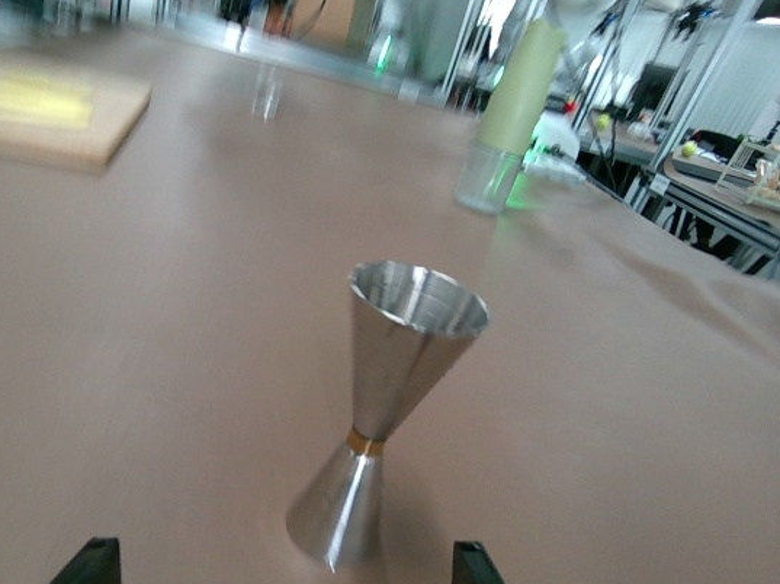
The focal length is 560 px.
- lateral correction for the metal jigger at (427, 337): right 4.1 cm
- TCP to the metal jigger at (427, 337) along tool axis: 0.9 cm
